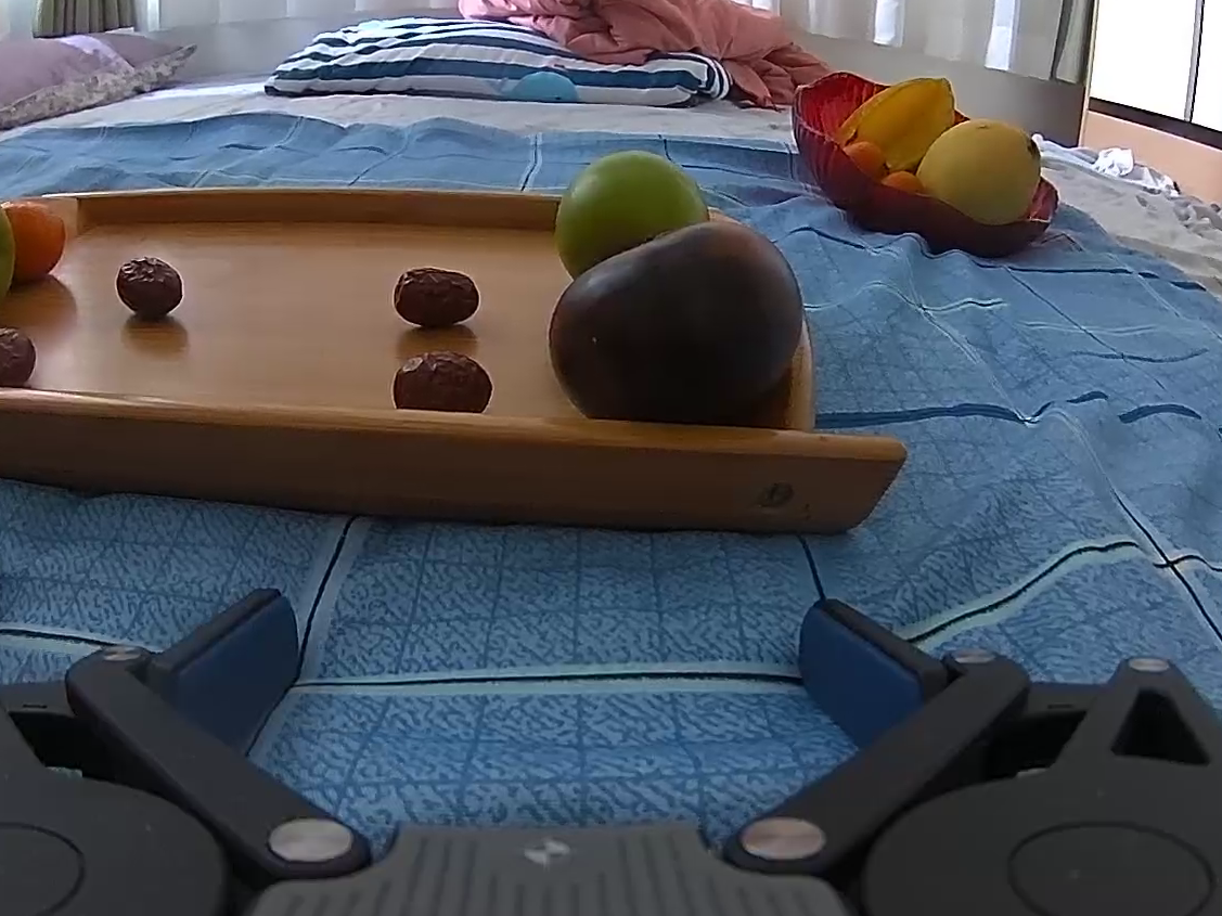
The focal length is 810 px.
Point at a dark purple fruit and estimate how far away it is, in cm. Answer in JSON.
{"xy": [682, 326], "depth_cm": 18.3}
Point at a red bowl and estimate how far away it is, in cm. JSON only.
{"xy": [821, 106], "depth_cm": 59.4}
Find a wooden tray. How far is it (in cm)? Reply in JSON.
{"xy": [291, 439], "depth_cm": 17.9}
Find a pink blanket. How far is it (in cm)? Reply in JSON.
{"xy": [616, 13], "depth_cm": 112.2}
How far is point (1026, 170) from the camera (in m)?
0.46
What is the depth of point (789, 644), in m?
0.15
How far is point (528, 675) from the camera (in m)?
0.14
